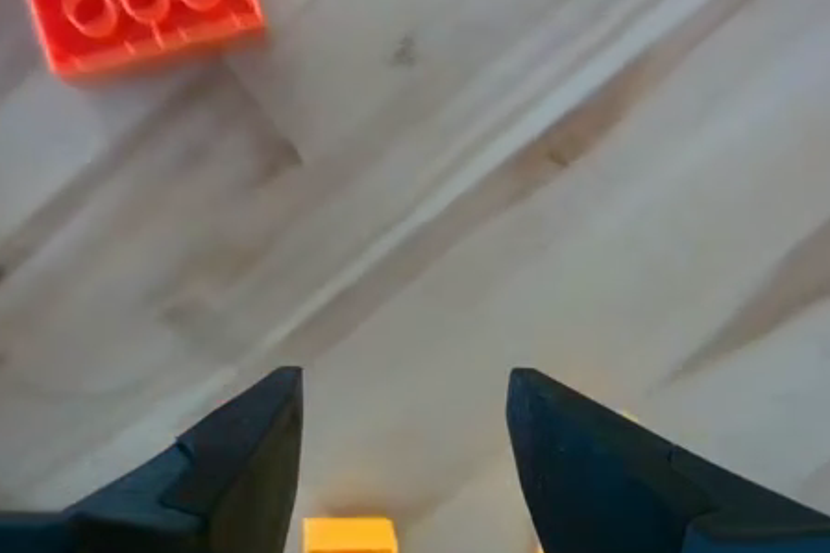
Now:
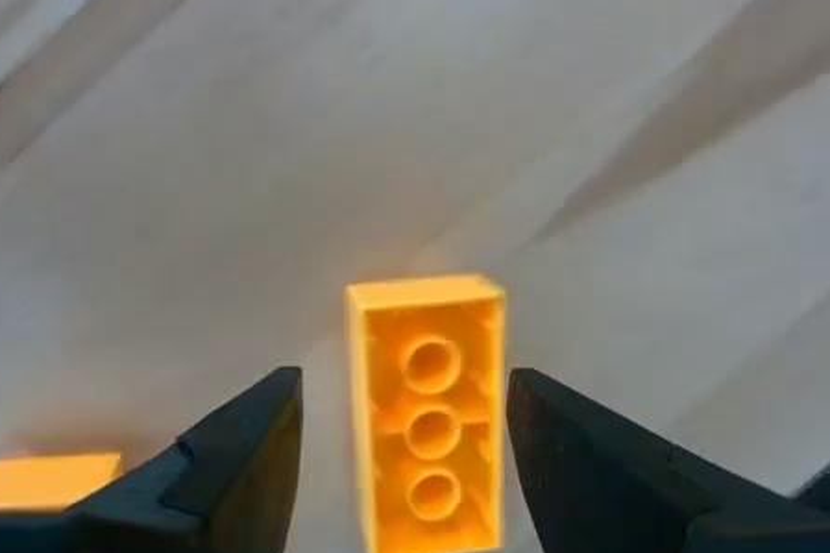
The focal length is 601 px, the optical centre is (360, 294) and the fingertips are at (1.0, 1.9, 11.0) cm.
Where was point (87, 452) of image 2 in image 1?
[368, 515]
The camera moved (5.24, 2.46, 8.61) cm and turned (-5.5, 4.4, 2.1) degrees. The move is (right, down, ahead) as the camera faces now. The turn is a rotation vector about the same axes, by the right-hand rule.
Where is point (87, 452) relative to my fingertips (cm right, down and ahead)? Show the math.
In image 1: (368, 515)
Lens distortion: small
Without the rotation = (368, 515) rotated by (5.5, -4.4, -2.1) degrees = (329, 452)
Disparity in x = 329 - 87 = 242 px
Pixels from centre = 329 - 360 = -31 px
Depth = (focal length * move right - pixels from centre * move ahead) / disparity = (601 * 5.24 - (-31) * 8.61) / 242 = (3149.24 - (-266.91)) / 242 = 3416.15 / 242 = 14.1 cm
Right of the camera = (x - centre x) * depth / focal length = (87 - 360) * 14.1 / 601 = -6.4 cm
Down from the camera = (y - centre y) * depth / focal length = (452 - 294) * 14.1 / 601 = 3.7 cm
Offset = (right, down, depth) - fingertips = (-6.4, 3.7, 14.1) - (1.0, 1.9, 11.0) = (-7.4, 1.8, 3.1) cm
Is that point where the fingertips would close? no
